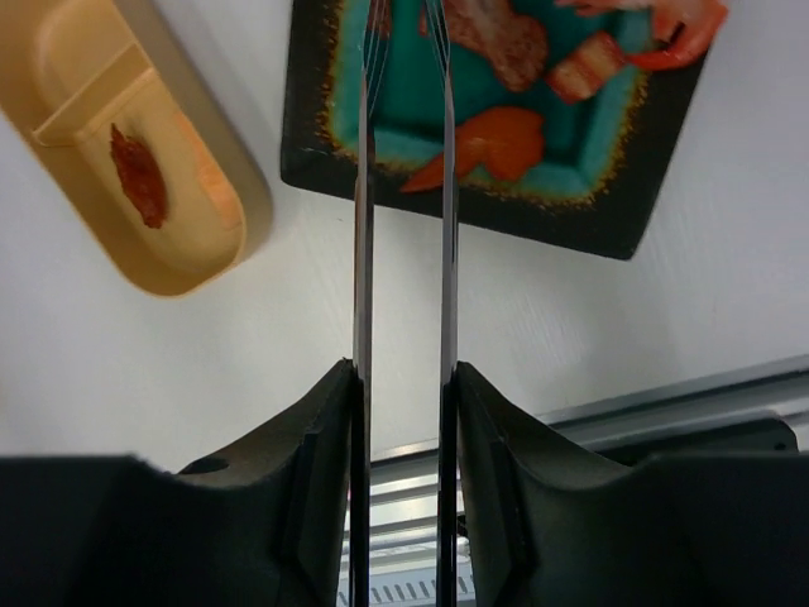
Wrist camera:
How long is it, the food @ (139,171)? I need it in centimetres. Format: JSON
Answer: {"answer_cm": 5.8}
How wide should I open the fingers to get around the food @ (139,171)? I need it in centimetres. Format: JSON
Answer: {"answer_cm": 2.4}
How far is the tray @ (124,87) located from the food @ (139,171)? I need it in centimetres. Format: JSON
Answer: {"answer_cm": 4.9}
